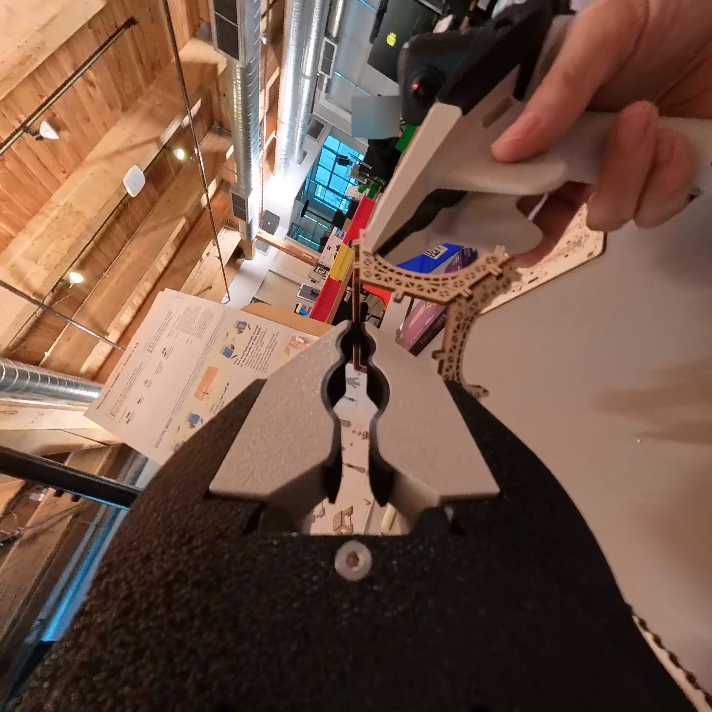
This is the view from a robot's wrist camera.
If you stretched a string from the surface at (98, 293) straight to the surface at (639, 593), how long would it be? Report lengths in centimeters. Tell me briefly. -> Straight-line distance, the surface at (98, 293) to the surface at (639, 593): 510.1cm.
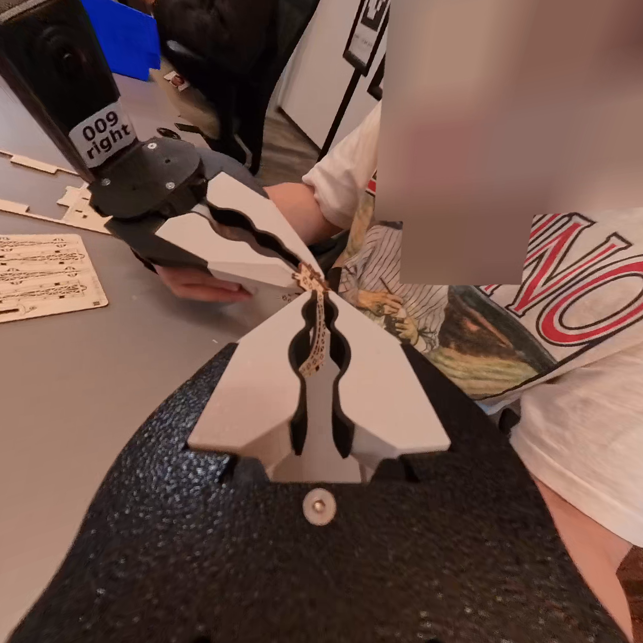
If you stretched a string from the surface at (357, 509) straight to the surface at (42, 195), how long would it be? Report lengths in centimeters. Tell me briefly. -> Straight-line distance, the surface at (357, 509) to the surface at (42, 195): 39.8cm.
